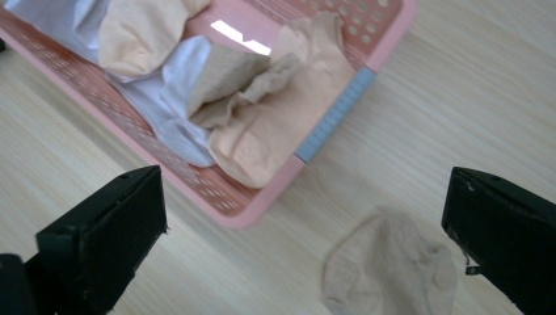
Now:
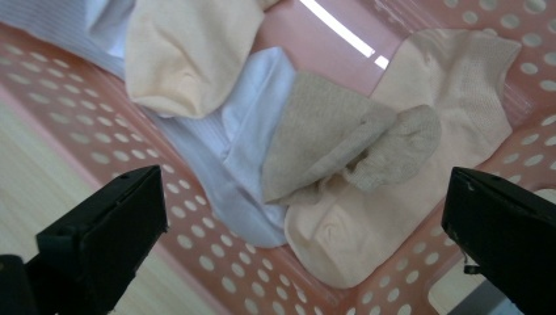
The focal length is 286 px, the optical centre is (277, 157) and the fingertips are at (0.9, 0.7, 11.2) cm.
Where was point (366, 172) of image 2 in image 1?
[251, 90]
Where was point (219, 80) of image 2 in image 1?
[159, 49]
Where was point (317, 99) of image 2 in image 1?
[225, 58]
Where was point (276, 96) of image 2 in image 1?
[199, 60]
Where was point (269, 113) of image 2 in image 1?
[194, 70]
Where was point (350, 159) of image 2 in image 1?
[241, 86]
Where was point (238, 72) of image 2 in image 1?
[173, 46]
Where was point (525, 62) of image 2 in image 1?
[348, 26]
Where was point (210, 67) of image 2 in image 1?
[153, 41]
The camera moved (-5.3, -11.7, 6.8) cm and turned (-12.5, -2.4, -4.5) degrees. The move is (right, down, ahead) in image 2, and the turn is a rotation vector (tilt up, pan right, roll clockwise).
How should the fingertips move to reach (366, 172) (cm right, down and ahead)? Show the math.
Match in image 1: (251, 90)
Lens distortion: small
Corrected for the turn = (251, 90) rotated by (12.5, 2.4, 4.5) degrees = (270, 18)
Parallax in y = 18 − 172 = -154 px
Pixels from centre = 18 − 157 = -139 px
Depth = (focal length × move down − pixels from centre × move ahead) ÷ parallax = (286 × (-11.7) − (-139) × 6.8) ÷ (-154) = (-3346.2 − (-945.2)) ÷ (-154) = -2401 ÷ (-154) = 15.6 cm
Right of the camera = (x − centre x) × depth ÷ focal length = (366 − 277) × 15.6 ÷ 286 = 4.9 cm
Down from the camera = (y − centre y) × depth ÷ focal length = (172 − 157) × 15.6 ÷ 286 = 0.8 cm
From the fingertips = (right, down, depth) − fingertips = (4.9, 0.8, 15.6) − (0.9, 0.7, 11.2) = (4.0, 0.1, 4.4) cm
Would closing now pinch that exact spot? no
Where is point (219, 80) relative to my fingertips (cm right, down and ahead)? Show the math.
Match in image 1: (159, 49)
Lens distortion: small
Corrected for the turn = (159, 49) rotated by (12.5, 2.4, 4.5) degrees = (172, -37)
Parallax in y = -37 − 80 = -117 px
Pixels from centre = -37 − 157 = -194 px
Depth = (focal length × move down − pixels from centre × move ahead) ÷ parallax = (286 × (-11.7) − (-194) × 6.8) ÷ (-117) = (-3346.2 − (-1319.2)) ÷ (-117) = -2027 ÷ (-117) = 17.3 cm
Right of the camera = (x − centre x) × depth ÷ focal length = (219 − 277) × 17.3 ÷ 286 = -3.5 cm
Down from the camera = (y − centre y) × depth ÷ focal length = (80 − 157) × 17.3 ÷ 286 = -4.7 cm
From the fingertips = (right, down, depth) − fingertips = (-3.5, -4.7, 17.3) − (0.9, 0.7, 11.2) = (-4.4, -5.4, 6.1) cm
Would closing now pinch that exact spot? no
